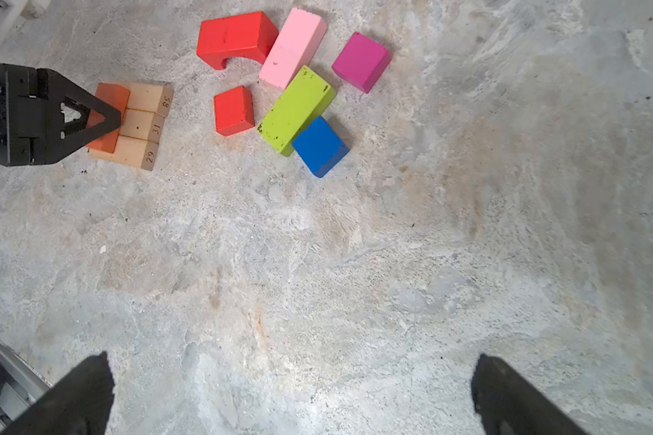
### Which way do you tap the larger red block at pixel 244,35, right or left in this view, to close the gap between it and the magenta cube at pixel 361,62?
right

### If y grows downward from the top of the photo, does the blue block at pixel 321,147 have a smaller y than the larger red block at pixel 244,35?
no

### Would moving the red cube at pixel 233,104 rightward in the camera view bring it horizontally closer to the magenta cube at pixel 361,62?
yes

